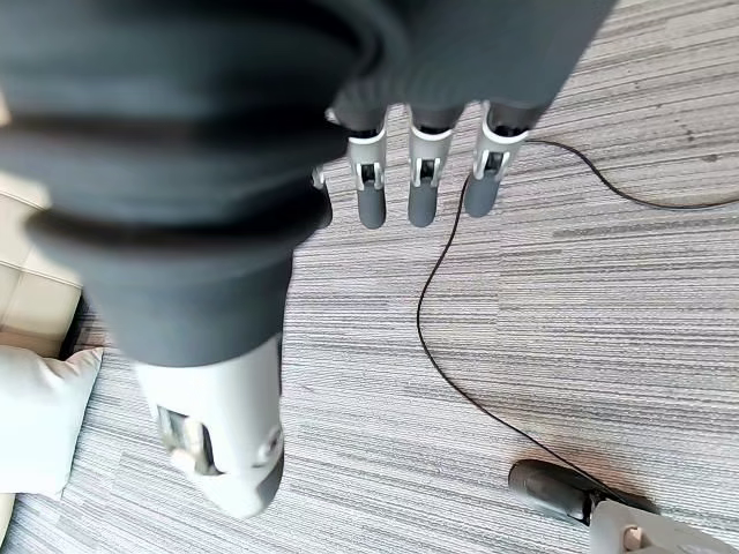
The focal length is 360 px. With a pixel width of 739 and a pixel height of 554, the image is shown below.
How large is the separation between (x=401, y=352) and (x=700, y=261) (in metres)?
0.48

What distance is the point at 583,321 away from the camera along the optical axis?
0.58 meters

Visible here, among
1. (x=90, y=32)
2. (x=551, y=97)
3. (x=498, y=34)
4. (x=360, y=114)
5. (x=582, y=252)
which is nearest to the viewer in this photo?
(x=90, y=32)

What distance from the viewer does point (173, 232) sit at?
0.05 metres

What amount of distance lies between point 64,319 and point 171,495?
746 millimetres

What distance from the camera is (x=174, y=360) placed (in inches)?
2.37

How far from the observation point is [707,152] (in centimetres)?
55.3

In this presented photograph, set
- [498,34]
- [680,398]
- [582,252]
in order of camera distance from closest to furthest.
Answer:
[498,34], [680,398], [582,252]

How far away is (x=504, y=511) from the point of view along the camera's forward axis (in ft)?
1.87

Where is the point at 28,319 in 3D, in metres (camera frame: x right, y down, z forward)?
(-0.995, 0.076, 1.113)

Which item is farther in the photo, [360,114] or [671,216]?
[671,216]

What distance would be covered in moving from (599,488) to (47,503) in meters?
1.40

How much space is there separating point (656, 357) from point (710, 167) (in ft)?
0.99

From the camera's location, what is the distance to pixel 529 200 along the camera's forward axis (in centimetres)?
66.1

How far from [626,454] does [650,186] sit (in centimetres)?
41.2

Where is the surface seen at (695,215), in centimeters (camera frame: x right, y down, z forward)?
(51.4, -11.9, 54.3)

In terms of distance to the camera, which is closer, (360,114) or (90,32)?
(90,32)

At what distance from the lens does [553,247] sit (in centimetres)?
62.2

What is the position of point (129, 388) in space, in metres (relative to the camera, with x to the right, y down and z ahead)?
(-0.631, 0.266, 1.034)

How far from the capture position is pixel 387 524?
2.094 feet

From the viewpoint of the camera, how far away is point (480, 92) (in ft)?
0.23

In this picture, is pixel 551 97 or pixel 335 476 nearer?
pixel 551 97

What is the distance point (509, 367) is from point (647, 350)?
190mm
